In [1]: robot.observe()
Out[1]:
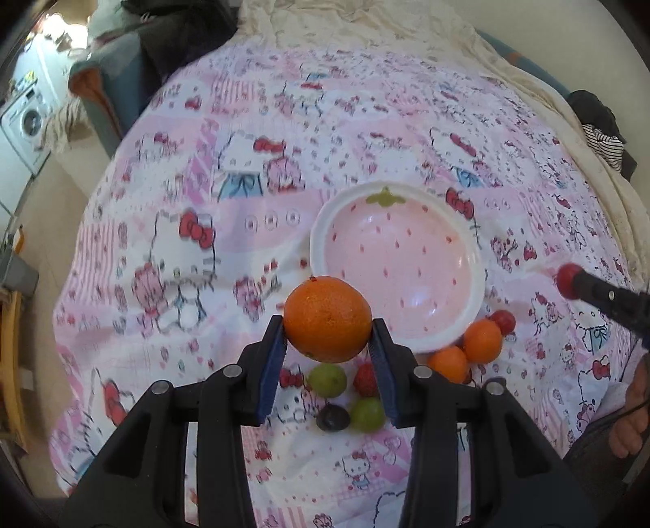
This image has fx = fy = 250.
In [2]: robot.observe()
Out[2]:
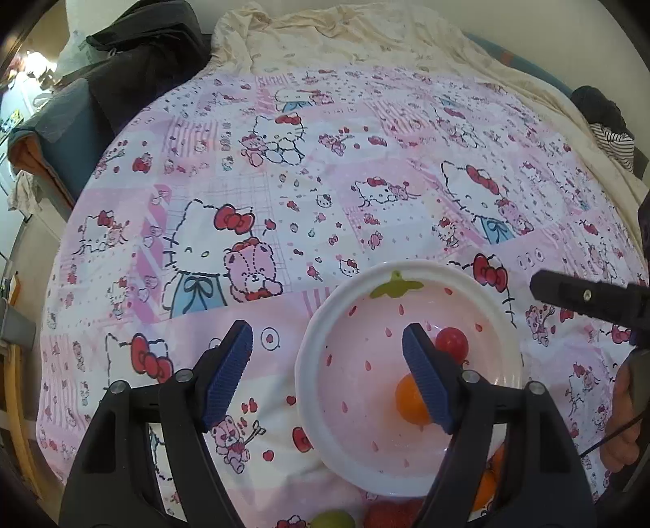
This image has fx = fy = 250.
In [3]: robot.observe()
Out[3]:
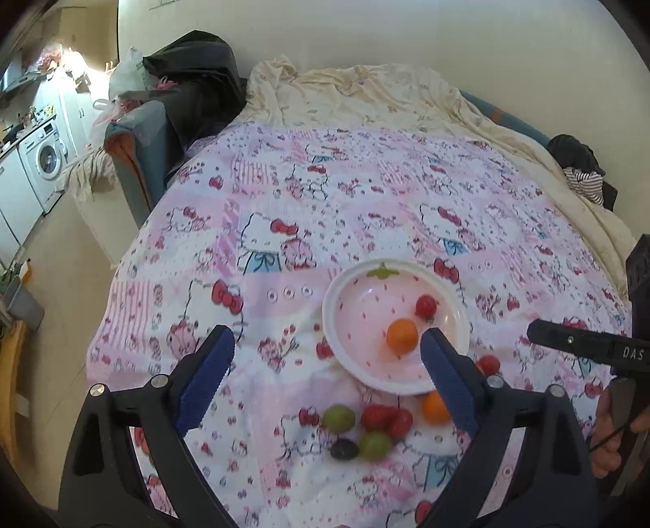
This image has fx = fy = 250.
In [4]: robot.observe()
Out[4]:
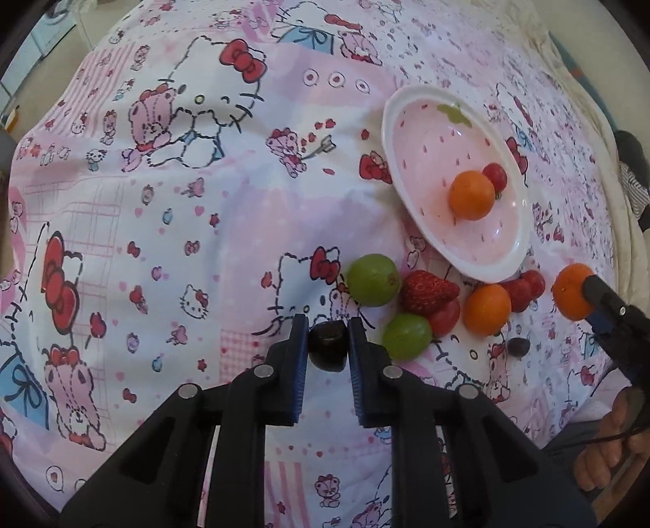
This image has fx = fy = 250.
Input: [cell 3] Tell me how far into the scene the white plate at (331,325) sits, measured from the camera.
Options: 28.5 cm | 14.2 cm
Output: 28.5 cm
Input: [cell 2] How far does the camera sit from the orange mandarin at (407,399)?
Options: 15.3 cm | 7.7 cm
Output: 15.3 cm
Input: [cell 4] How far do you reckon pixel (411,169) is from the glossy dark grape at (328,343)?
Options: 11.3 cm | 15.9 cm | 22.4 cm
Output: 15.9 cm
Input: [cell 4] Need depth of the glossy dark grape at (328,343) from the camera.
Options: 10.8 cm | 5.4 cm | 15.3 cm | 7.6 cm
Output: 10.8 cm
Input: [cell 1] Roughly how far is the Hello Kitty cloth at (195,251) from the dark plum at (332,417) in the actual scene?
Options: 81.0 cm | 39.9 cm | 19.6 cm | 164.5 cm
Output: 19.6 cm
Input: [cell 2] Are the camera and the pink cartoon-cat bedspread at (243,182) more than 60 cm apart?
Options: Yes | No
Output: No
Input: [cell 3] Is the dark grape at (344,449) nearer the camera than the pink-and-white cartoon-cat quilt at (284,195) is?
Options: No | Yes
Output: Yes
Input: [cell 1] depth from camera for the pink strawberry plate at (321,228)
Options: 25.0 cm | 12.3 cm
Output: 25.0 cm
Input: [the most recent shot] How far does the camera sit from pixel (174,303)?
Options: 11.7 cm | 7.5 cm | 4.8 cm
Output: 11.7 cm
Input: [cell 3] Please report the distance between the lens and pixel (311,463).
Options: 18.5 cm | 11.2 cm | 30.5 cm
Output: 18.5 cm
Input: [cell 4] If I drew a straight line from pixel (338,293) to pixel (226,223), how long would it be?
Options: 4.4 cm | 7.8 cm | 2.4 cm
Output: 7.8 cm
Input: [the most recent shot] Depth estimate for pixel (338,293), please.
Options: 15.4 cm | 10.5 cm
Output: 15.4 cm
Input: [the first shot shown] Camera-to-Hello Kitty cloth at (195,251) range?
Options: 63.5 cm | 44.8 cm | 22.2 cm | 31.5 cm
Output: 22.2 cm
